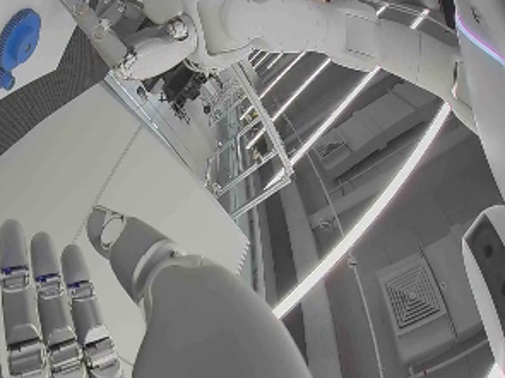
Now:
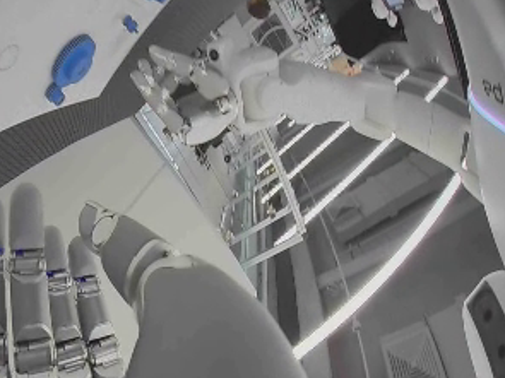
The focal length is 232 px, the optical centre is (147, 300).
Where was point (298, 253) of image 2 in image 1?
[288, 195]
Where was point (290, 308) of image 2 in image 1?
[284, 251]
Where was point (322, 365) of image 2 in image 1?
[321, 304]
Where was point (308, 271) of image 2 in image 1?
[300, 211]
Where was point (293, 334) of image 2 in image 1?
[290, 276]
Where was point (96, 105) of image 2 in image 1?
[56, 78]
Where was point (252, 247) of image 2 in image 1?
[241, 195]
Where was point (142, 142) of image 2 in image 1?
[115, 106]
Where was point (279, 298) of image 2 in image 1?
[273, 242]
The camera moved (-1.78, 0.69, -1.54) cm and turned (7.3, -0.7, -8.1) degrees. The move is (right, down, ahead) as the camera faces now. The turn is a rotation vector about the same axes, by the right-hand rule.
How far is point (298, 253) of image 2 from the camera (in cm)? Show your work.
Same point in image 1: (288, 195)
Lens distortion: too large to triangulate
Depth by eye ~ 234.6 cm
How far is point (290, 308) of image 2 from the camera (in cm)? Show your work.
Same point in image 1: (284, 251)
Lens distortion: too large to triangulate
Depth by eye ~ 217.7 cm
